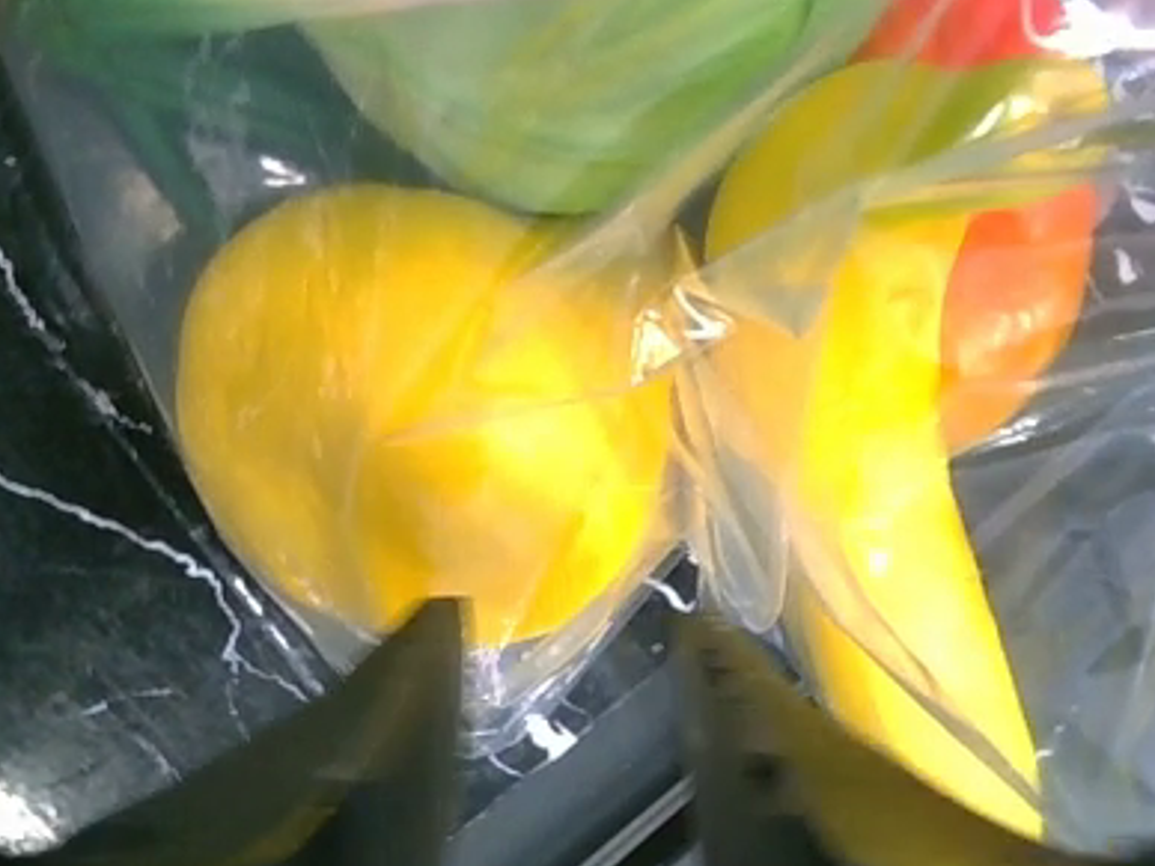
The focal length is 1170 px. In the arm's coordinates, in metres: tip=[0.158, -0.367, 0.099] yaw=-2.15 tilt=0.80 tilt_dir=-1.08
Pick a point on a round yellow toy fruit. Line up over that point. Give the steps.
Round yellow toy fruit: at (415, 421)
Spot straight below the gripper: (380, 514)
Error right in the picture ~ -0.014 m (as if seen from straight overhead; perspective puts the point's pixel right of the landing spot)
Error up in the picture ~ 0.028 m
Picture right, in the arm's axes = (cos(yaw), sin(yaw)) = (cos(-2.15), sin(-2.15)) = (-0.547, -0.837)
Picture up, in the arm's axes = (-sin(yaw), cos(yaw)) = (0.837, -0.547)
Move = error right * picture right + error up * picture up = -0.014 * (-0.547, -0.837) + 0.028 * (0.837, -0.547) = (0.031, -0.004) m
Goal = tip + move = (0.158, -0.367) + (0.031, -0.004) = (0.189, -0.371) m
Length of the move = sqrt(0.031**2 + (-0.004)**2) = 0.031 m
Lined up to begin with (within 0.02 m)? 0.031 >= 0.02, so no
